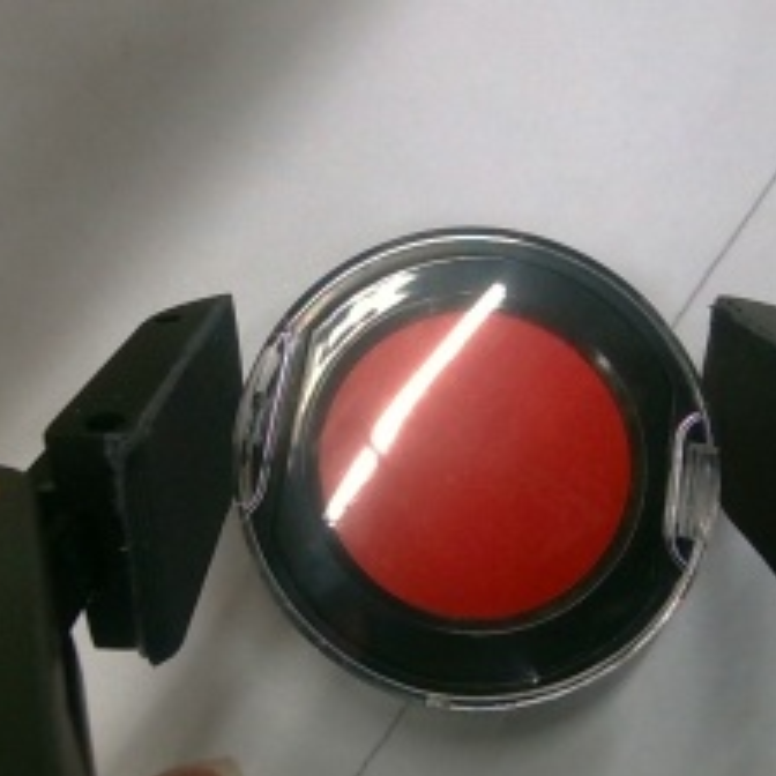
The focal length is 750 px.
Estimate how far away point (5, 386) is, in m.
0.112
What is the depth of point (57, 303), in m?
0.115
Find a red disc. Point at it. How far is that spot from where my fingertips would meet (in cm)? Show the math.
Where the fingertips would meet: at (456, 383), depth ≈ 10.8 cm
Red disc: at (476, 452), depth ≈ 8.9 cm
Forward = object depth - fingertip depth = 8.9 - 10.8 = -1.9 cm
Right of the fingertips ≈ 0.2 cm
Down from the fingertips ≈ 0.9 cm
Total distance = √(forward² + right² + down²) = √((-1.9)² + 0.2² + 0.9²) = 2.1 cm
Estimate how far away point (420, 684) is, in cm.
8.4
